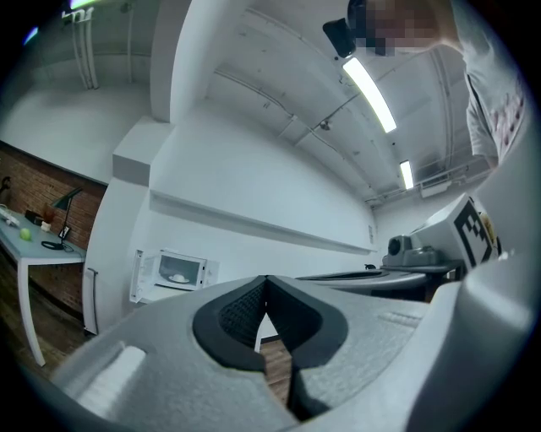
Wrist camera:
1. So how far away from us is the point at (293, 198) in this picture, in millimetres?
1798 millimetres
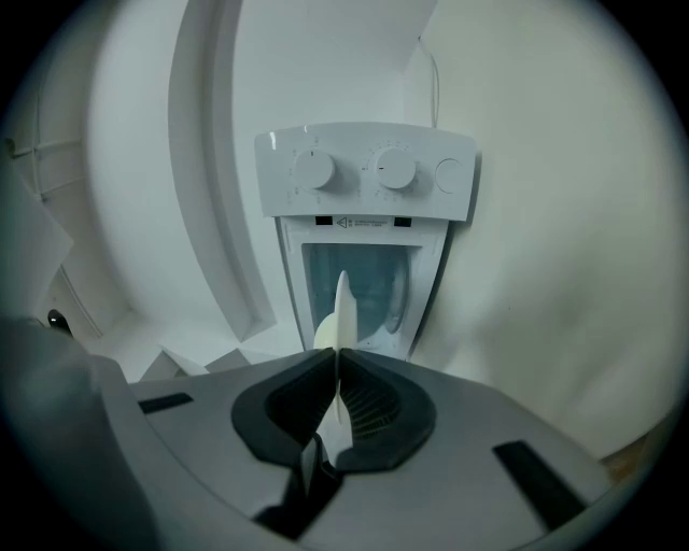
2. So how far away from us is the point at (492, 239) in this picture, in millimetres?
137 millimetres
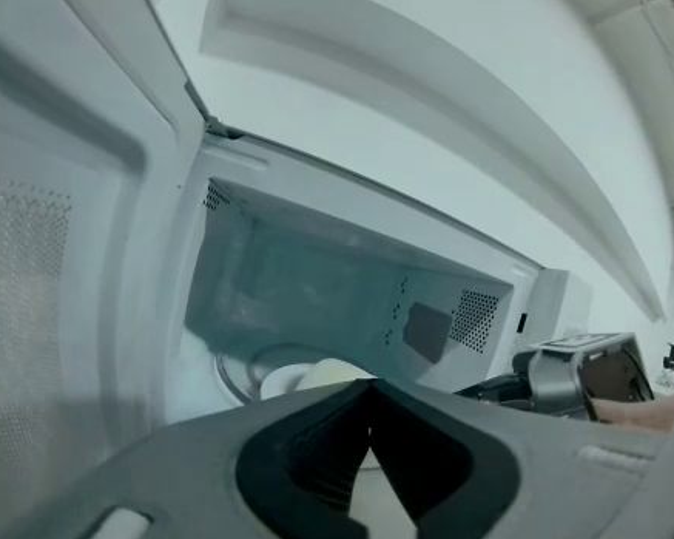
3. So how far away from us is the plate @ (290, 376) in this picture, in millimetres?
224 millimetres
